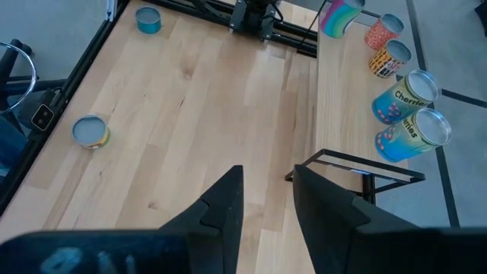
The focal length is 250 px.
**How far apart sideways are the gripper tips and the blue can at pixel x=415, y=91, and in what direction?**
293 mm right.

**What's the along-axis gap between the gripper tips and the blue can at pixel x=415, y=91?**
332 mm.

